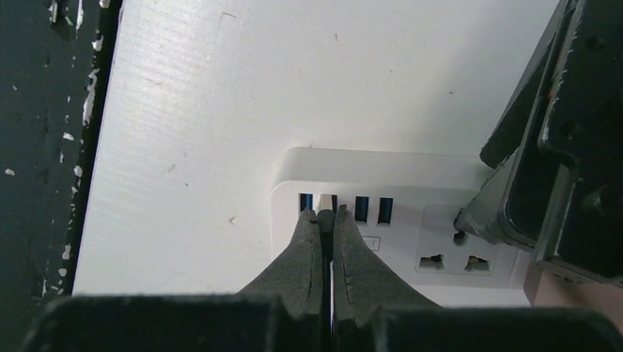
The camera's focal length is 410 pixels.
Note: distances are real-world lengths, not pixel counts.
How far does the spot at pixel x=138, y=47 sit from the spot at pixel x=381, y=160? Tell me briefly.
They're about 11.0 centimetres apart.
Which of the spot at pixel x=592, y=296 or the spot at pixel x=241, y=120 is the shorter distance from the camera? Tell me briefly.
Pretty sure it's the spot at pixel x=592, y=296.
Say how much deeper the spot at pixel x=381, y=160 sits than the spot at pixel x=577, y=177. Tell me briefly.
My estimate is 10.6 centimetres.
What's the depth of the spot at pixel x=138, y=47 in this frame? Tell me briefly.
Looks like 16.8 centimetres.
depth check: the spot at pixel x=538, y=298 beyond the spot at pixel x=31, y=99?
Nope
